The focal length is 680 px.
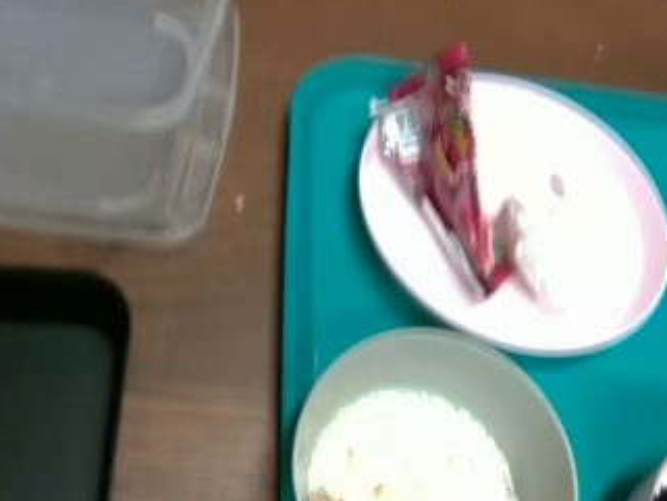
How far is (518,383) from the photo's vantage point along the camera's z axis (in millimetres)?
303

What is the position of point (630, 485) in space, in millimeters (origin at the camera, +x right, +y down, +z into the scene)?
(149, 118, 334)

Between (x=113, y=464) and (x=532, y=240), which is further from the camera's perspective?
(x=532, y=240)

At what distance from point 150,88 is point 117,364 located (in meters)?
0.17

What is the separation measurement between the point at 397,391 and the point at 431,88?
0.556ft

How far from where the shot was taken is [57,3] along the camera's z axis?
0.42m

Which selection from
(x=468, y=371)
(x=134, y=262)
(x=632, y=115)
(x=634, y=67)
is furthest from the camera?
(x=634, y=67)

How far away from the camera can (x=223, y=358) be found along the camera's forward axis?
1.084 ft

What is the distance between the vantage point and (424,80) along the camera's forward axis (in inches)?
15.12

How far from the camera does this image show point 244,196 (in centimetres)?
38.2

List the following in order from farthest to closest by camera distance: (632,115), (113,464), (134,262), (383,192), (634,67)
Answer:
(634,67) → (632,115) → (383,192) → (134,262) → (113,464)

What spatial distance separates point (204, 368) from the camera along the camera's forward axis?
1.070 ft

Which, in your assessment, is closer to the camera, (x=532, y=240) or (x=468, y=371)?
(x=468, y=371)

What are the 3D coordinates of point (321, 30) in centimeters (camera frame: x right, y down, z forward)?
(-0.8, -14.9, 46.2)

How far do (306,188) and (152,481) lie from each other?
0.18 metres

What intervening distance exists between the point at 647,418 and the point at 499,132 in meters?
0.19

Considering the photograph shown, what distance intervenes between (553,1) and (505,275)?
276 mm

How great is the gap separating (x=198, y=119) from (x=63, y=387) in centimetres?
17.3

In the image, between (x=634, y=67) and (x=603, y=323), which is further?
(x=634, y=67)

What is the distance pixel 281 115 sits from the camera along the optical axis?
41.7 centimetres

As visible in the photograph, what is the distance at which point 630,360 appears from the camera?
14.62 inches

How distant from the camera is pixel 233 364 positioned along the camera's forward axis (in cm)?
33.0

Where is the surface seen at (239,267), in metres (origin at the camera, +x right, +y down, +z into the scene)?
(-0.050, 0.009, 0.358)
